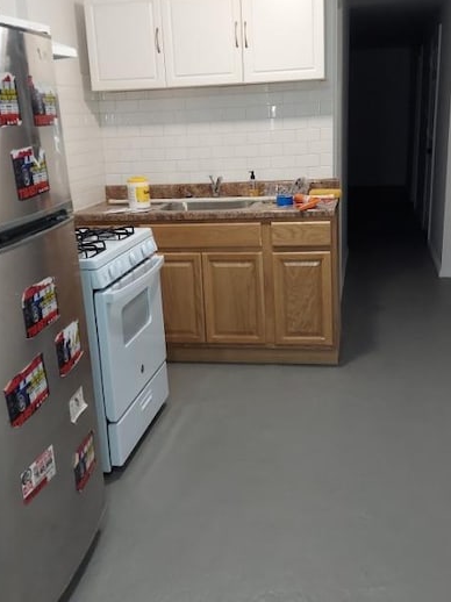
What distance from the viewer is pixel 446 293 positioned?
16.2 ft

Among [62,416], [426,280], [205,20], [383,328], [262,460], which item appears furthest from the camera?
[426,280]

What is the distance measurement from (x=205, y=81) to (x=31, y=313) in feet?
7.76

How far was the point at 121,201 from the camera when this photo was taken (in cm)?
427

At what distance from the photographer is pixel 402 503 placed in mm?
2443

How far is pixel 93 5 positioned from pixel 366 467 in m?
2.95

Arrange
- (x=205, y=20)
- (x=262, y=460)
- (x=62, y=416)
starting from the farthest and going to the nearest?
(x=205, y=20) → (x=262, y=460) → (x=62, y=416)

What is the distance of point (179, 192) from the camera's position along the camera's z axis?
165 inches

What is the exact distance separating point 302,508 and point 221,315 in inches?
58.5

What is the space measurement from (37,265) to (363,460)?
1657 mm

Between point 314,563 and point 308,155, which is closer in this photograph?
point 314,563

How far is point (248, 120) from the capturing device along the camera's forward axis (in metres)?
4.02

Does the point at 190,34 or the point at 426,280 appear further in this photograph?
the point at 426,280

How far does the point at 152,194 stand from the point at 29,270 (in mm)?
2536

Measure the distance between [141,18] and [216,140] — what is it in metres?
0.86

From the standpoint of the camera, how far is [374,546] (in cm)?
222

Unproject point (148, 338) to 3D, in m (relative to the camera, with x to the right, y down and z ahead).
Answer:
(-0.36, 0.18, 3.02)

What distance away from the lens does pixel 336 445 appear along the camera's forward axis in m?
2.88

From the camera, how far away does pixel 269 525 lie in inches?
93.5

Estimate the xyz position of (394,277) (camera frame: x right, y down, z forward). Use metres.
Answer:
(1.43, -0.21, 5.40)

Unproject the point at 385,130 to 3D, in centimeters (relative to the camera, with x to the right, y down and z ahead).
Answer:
(253, -270, 1003)

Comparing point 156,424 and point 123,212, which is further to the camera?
point 123,212

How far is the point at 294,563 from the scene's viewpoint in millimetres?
2173
